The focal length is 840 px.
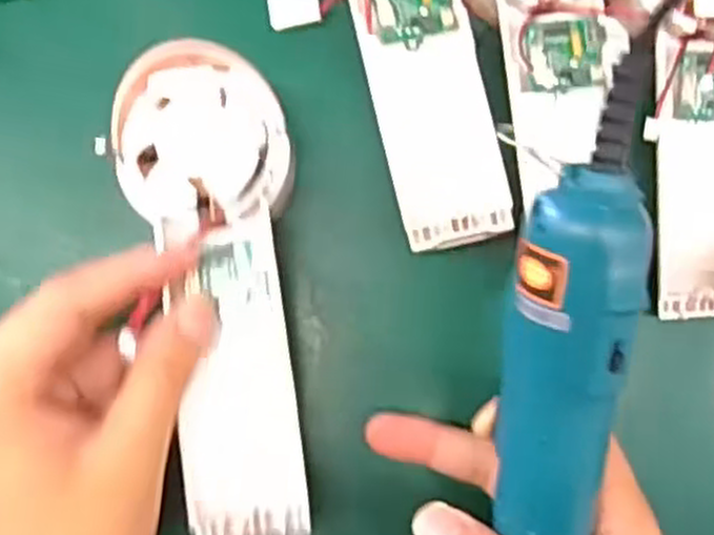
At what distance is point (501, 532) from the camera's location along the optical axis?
0.890ft

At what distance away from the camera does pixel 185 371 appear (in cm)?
30.1

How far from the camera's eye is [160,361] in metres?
0.29

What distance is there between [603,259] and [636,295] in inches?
0.63

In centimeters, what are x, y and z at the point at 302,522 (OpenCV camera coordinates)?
(-1.9, 9.2, 31.0)

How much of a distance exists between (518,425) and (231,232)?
12.9 cm

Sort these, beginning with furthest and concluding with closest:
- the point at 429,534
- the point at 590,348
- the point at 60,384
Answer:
the point at 60,384, the point at 429,534, the point at 590,348

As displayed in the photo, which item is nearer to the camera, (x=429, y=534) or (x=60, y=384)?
(x=429, y=534)

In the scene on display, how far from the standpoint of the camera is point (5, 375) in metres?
0.27

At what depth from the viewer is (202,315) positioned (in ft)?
1.02

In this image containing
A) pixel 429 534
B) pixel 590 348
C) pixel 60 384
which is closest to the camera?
pixel 590 348

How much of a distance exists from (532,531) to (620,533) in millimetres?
33

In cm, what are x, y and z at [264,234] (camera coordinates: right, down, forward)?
(-3.4, -1.2, 31.8)

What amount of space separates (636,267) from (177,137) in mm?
173

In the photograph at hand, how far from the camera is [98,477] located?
0.900 feet

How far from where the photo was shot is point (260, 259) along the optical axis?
317 millimetres

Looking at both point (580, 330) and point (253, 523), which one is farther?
point (253, 523)

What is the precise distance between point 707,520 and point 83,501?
0.27m

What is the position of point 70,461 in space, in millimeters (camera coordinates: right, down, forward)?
(-89, 61, 273)

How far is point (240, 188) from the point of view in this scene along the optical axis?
31.7cm

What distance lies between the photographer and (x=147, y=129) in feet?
1.02

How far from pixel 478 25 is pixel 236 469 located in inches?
8.13

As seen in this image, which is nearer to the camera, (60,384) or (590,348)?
(590,348)
